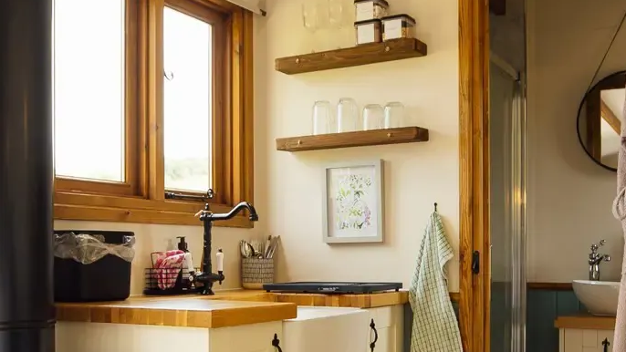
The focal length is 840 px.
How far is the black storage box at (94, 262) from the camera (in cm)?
220.9
